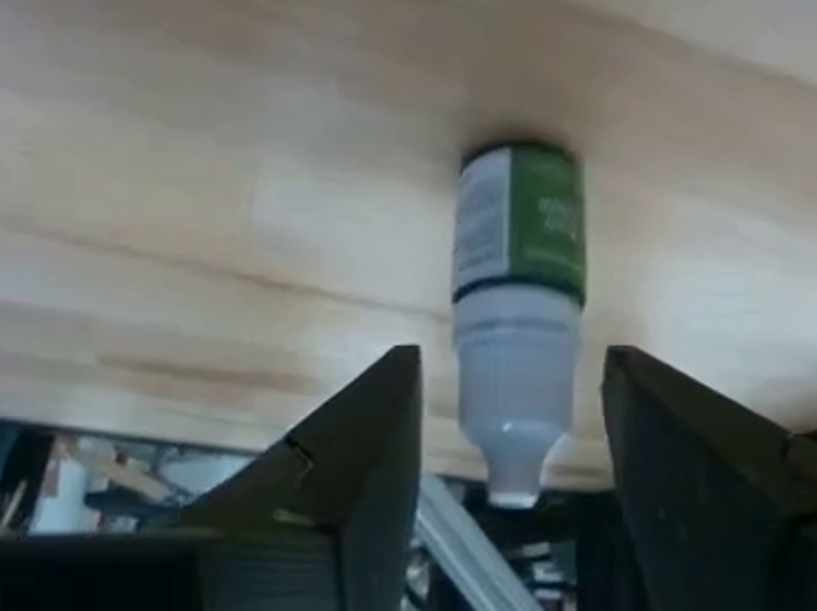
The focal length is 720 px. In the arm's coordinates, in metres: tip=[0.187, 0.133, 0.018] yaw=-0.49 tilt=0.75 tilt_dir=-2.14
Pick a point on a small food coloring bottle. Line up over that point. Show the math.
Small food coloring bottle: pixel (516, 246)
Where the gripper would land: (534, 216)
Gap right in the picture ≈ -0.004 m
Gap up in the picture ≈ 0.022 m, after correcting for the viewing angle (in raw pixels, the point is below the landing spot)
Picture right, in the arm's axes = (cos(yaw), sin(yaw)) = (cos(-0.49), sin(-0.49)) = (0.882, -0.471)
Picture up, in the arm's axes = (-sin(yaw), cos(yaw)) = (0.471, 0.882)
Move = gap right * picture right + gap up * picture up = -0.004 * (0.882, -0.471) + 0.022 * (0.471, 0.882) = (0.007, 0.021) m
Goal = tip + move = (0.187, 0.133) + (0.007, 0.021) = (0.194, 0.154) m
Length of the move = sqrt(0.007^2 + 0.021^2) = 0.022 m
Lined up already (within 0.02 m)? 0.022 >= 0.02, so no
